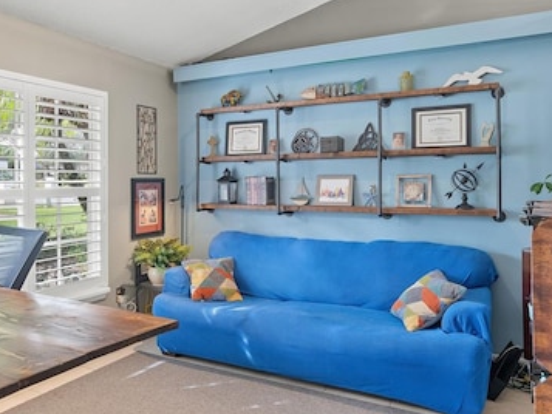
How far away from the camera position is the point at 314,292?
12.4ft

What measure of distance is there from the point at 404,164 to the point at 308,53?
121 centimetres

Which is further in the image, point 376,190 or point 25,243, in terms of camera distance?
point 376,190

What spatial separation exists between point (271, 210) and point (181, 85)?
1579 millimetres

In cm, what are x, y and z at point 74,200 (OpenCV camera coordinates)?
(-159, -6, 384)

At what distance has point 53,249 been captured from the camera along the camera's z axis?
12.1 ft

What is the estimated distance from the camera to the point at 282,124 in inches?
167

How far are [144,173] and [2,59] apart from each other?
1.55 metres

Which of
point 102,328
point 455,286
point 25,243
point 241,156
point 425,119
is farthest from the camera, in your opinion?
point 241,156

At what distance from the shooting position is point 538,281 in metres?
1.49

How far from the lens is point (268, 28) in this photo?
435cm

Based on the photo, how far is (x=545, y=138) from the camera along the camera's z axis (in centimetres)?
339

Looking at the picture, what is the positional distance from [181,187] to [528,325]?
3.14m

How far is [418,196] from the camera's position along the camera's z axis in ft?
12.3

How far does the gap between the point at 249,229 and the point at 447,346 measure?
7.23 feet

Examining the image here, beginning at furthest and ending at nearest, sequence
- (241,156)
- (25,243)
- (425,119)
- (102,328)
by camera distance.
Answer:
(241,156)
(425,119)
(25,243)
(102,328)

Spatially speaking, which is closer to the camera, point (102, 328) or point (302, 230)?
point (102, 328)

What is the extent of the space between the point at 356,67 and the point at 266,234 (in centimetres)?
163

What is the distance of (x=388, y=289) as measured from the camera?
353cm

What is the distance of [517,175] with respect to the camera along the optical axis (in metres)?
3.48

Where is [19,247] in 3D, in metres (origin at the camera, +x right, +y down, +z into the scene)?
(-1.16, 0.18, 2.21)

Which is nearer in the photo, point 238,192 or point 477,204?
point 477,204

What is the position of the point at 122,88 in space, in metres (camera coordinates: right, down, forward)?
(-1.33, -1.04, 4.18)
